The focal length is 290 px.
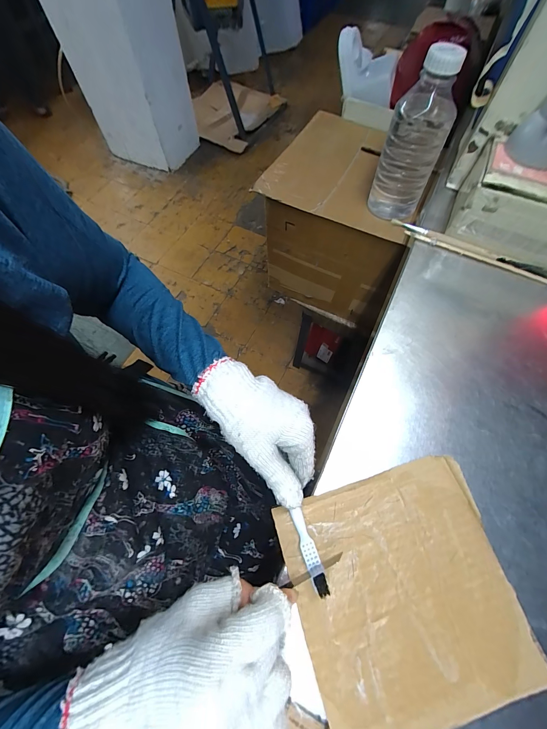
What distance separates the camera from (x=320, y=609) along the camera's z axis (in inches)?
9.25

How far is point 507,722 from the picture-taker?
213 millimetres

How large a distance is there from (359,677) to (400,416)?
0.703ft

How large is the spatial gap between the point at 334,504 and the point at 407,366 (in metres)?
0.175

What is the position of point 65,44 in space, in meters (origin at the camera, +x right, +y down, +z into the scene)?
(-0.972, -1.495, 1.346)

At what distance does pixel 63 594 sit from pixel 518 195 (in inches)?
24.22

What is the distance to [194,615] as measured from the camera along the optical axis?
0.193m

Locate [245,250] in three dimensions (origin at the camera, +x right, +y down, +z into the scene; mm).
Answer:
(-150, -607, 1530)

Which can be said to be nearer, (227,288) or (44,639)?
(44,639)

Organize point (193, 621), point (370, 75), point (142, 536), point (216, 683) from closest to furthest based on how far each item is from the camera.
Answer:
point (216, 683)
point (193, 621)
point (142, 536)
point (370, 75)

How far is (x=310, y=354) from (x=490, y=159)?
32.69 inches

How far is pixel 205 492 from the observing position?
0.326 metres

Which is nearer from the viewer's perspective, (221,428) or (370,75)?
(221,428)

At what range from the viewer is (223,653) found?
6.48 inches

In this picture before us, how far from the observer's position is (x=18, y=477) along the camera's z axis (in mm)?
149

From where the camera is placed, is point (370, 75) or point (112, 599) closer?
point (112, 599)

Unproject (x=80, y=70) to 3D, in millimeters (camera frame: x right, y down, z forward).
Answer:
(-946, -1438, 1410)

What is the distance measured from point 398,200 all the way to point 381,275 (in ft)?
0.454

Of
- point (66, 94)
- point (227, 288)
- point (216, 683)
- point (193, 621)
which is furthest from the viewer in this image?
point (66, 94)

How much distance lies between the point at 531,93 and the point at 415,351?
1.167ft

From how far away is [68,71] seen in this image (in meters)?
1.668

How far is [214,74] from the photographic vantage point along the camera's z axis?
6.769 ft

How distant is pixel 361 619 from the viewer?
231 millimetres
